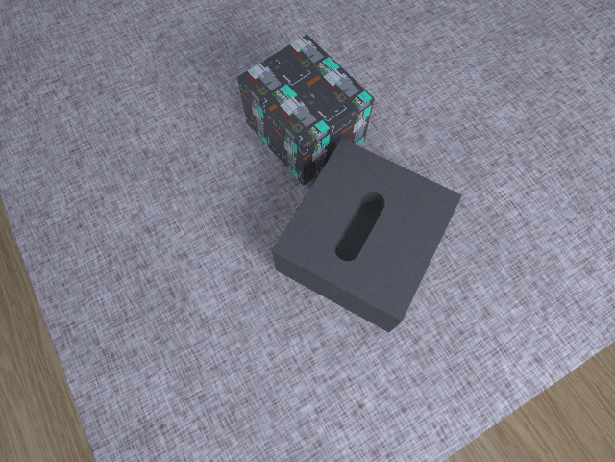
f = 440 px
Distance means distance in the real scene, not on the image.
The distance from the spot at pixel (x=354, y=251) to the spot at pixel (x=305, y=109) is 6.8 inches.
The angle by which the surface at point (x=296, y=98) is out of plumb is 90°.
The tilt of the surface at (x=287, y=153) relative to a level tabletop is 90°.
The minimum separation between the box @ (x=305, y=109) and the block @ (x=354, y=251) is 0.3 inches.
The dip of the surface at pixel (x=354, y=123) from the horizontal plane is 90°.
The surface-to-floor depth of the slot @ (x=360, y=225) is 1.0 inches.
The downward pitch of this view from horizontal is 68°.
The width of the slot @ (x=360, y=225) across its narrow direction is 1.0 inches.
